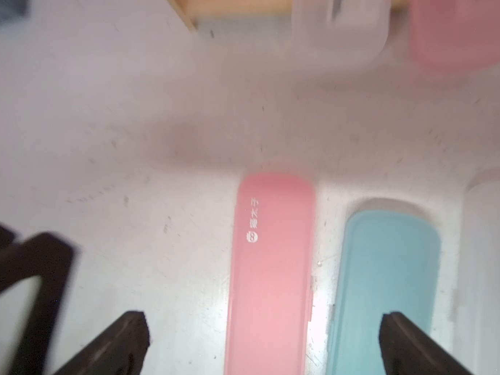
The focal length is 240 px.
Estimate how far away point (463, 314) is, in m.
0.20
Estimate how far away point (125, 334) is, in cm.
8.2
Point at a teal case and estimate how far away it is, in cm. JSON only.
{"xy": [389, 266], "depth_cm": 21.3}
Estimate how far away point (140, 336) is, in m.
0.09
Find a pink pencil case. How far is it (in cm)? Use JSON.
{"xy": [270, 300], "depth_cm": 22.9}
